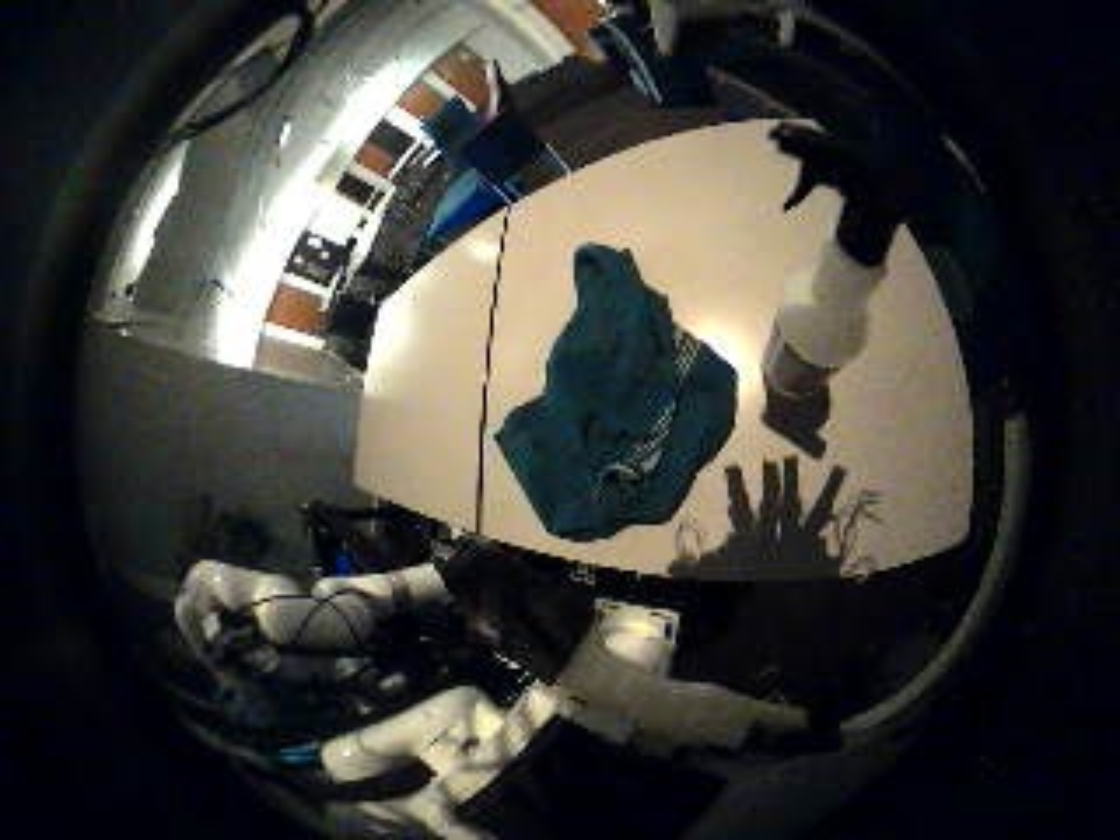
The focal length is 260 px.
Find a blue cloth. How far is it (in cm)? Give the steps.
Pixel: (607, 449)
Opposite edges: (546, 374), (720, 449)
Span in pixels = sqrt((720 - 546)**2 + (449 - 374)**2) = 189 px
Real span ~ 24.6 cm
Distance = focal length * real span / span in pixels = 260 * 24.6 / 189 = 33.8 cm
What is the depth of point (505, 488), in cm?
45.2
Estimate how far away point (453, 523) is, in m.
0.517
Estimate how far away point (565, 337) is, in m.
0.388
